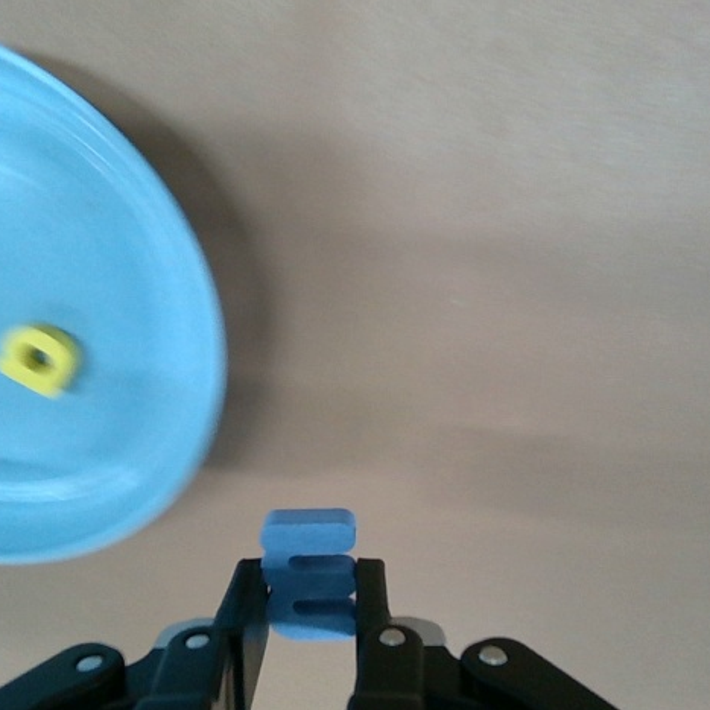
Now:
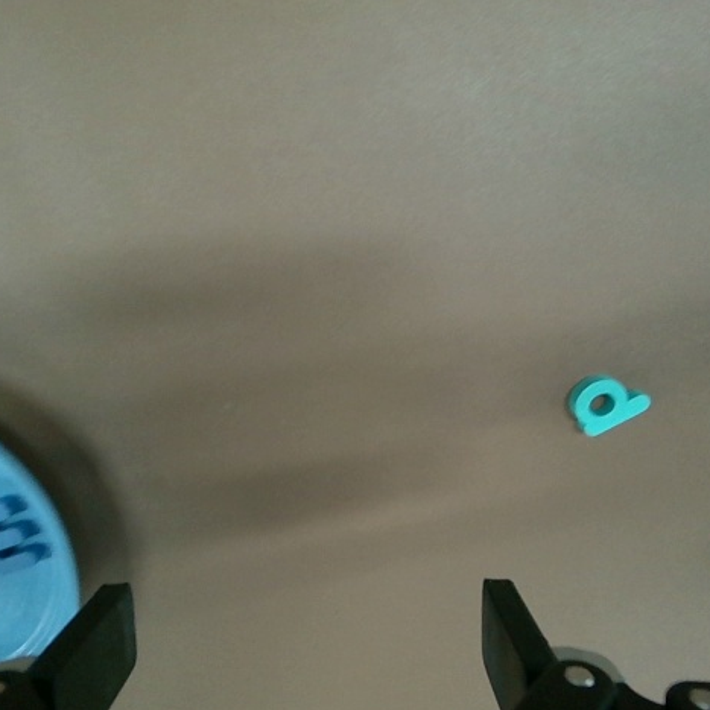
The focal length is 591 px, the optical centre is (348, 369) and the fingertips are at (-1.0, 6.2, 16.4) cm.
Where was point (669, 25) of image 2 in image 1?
out of view
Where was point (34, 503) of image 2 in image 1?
[186, 333]
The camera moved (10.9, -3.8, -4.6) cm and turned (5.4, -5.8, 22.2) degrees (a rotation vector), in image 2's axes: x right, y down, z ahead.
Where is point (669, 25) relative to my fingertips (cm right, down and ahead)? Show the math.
Same point in image 1: out of view, so can't triangulate
Estimated depth ≈ 22.7 cm
Right of the camera ≈ 12.5 cm
Down from the camera ≈ -13.4 cm
Offset = (right, down, depth) - fingertips = (12.5, -13.4, 22.7) - (-1.0, 6.2, 16.4) = (13.5, -19.6, 6.3) cm
Between the fingers? no
